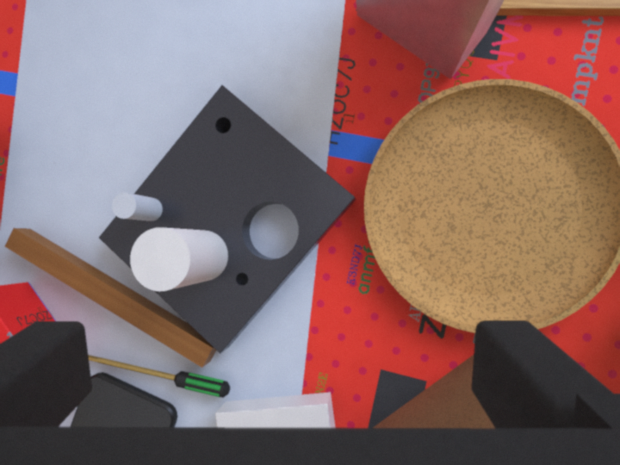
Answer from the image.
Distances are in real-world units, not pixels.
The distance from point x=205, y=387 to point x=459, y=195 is 21.9cm.
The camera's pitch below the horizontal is 82 degrees.
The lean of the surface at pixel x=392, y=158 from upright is 59 degrees.
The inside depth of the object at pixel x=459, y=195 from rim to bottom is 1.4cm.
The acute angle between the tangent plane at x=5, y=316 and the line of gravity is 1 degree.
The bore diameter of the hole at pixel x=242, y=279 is 0.9cm.
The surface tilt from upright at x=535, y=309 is 59 degrees.
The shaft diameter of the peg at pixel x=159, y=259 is 3.5cm.
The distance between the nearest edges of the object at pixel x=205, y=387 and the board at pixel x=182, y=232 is 2.2cm.
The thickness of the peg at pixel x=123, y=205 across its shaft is 1.6cm.
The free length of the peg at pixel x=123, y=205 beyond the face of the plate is 3.4cm.
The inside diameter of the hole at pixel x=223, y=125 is 1.1cm.
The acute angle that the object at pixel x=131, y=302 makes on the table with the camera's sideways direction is 28 degrees.
